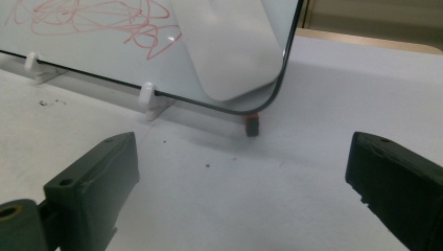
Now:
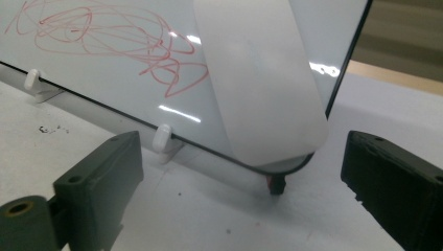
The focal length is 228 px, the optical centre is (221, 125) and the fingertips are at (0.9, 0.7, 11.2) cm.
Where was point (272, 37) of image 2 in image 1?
out of view
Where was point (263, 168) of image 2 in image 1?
[236, 108]
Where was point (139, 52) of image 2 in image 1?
[122, 24]
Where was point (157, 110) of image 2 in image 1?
[141, 72]
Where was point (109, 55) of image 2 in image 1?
[96, 31]
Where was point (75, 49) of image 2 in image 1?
[67, 30]
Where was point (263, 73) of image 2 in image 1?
[224, 18]
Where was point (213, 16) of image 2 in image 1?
out of view
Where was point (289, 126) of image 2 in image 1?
[250, 59]
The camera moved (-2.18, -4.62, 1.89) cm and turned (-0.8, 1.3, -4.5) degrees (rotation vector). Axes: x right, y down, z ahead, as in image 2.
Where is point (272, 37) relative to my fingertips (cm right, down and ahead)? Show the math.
In image 1: out of view, so can't triangulate
Estimated depth ≈ 14.9 cm
Right of the camera = (x − centre x) × depth / focal length = (272 − 221) × 14.9 / 228 = 3.3 cm
Down from the camera = (y − centre y) × depth / focal length = (37 − 125) × 14.9 / 228 = -5.8 cm
Offset = (right, down, depth) − fingertips = (3.3, -5.8, 14.9) − (0.9, 0.7, 11.2) = (2.4, -6.5, 3.7) cm
Between the fingers? no
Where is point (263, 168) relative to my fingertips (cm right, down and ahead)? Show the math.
In image 1: (236, 108)
Lens distortion: small
With the camera's turn undone = (236, 108) rotated by (0.8, -1.3, 4.5) degrees = (232, 106)
Disparity in y = 106 − 168 = -62 px
Pixels from centre = 106 − 125 = -19 px
Depth = (focal length × move down − pixels from centre × move ahead) / disparity = (228 × (-4.62) − (-19) × 1.89) / (-62) = (-1053.36 − (-35.91)) / (-62) = -1017.45 / (-62) = 16.4 cm
Right of the camera = (x − centre x) × depth / focal length = (263 − 221) × 16.4 / 228 = 3.0 cm
Down from the camera = (y − centre y) × depth / focal length = (168 − 125) × 16.4 / 228 = 3.1 cm
Offset = (right, down, depth) − fingertips = (3.0, 3.1, 16.4) − (0.9, 0.7, 11.2) = (2.1, 2.4, 5.2) cm
Between the fingers? no
